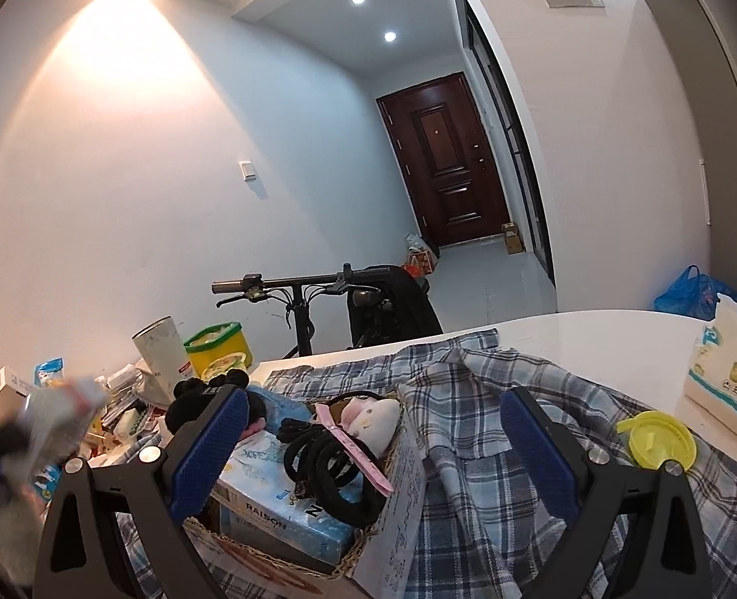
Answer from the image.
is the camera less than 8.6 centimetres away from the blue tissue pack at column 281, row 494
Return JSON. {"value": false}
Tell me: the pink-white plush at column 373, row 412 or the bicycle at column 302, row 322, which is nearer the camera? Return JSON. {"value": "pink-white plush"}
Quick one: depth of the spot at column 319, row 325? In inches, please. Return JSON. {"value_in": 63.8}
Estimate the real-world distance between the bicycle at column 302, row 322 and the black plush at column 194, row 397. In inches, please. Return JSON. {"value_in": 25.8}
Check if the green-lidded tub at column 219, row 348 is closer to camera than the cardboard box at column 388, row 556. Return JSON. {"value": false}
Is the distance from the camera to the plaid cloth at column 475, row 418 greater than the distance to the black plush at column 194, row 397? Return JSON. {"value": true}
